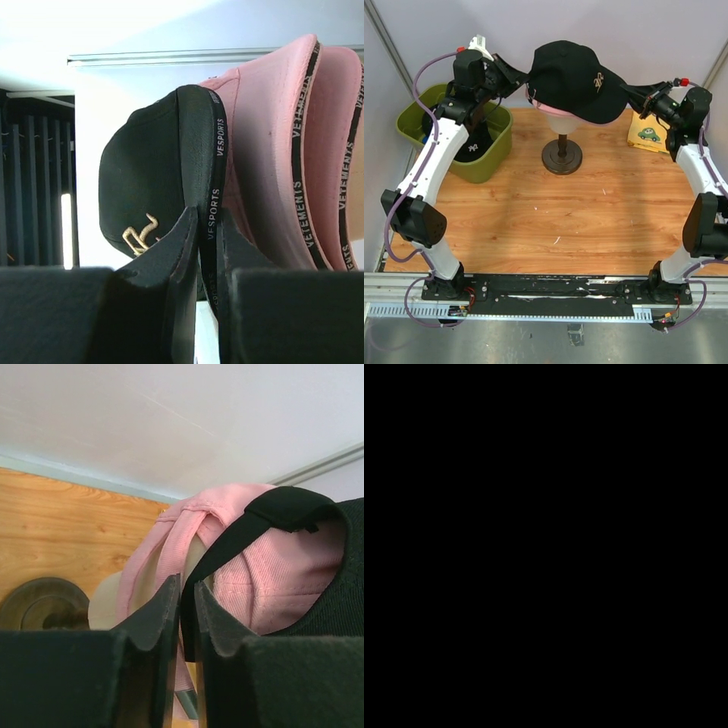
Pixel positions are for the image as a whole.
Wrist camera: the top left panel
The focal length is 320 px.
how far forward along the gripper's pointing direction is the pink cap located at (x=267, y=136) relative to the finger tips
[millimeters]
Approximately 25 mm.

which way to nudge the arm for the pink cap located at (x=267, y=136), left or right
I'm going with right.

